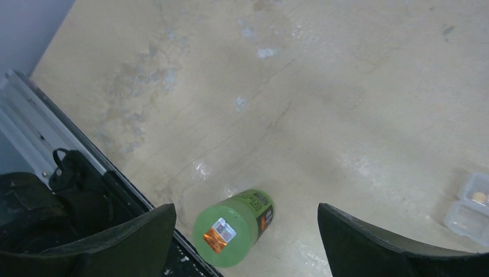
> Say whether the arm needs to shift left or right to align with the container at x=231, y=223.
Left
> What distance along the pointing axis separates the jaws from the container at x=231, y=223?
1.9 cm
